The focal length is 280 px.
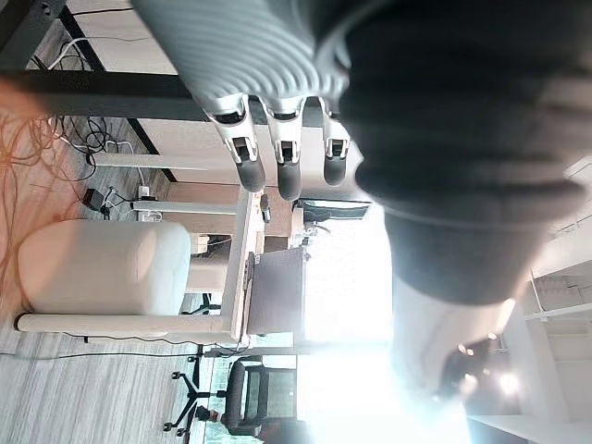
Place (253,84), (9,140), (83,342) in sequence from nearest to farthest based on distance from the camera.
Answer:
(253,84), (9,140), (83,342)

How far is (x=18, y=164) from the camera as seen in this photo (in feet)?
2.620

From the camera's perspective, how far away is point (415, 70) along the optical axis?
4.7cm

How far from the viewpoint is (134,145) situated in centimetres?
126.4

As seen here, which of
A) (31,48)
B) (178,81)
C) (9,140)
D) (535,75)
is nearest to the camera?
(535,75)

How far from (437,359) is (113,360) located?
1714 millimetres

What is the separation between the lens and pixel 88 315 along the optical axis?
0.833 meters

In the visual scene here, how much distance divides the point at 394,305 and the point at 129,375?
1.879 m

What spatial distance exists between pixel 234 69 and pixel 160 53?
1249mm

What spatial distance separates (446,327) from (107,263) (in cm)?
97.7

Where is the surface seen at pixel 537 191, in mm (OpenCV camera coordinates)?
(44, -7, 52)

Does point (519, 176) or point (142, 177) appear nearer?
point (519, 176)

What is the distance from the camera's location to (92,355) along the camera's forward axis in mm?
1190

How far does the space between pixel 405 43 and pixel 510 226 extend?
0.124ft

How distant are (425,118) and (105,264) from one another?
3.233 feet

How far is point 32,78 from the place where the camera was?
0.564ft

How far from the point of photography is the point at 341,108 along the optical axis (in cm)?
6.2

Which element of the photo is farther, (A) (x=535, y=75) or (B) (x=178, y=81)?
(B) (x=178, y=81)

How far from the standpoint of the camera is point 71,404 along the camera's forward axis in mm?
1075

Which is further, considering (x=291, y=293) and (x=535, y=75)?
(x=291, y=293)

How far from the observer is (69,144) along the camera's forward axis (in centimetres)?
94.7

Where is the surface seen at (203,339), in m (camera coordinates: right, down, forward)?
(-0.355, 0.389, 0.965)

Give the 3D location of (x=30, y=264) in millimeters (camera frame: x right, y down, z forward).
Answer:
(-808, 107, 810)
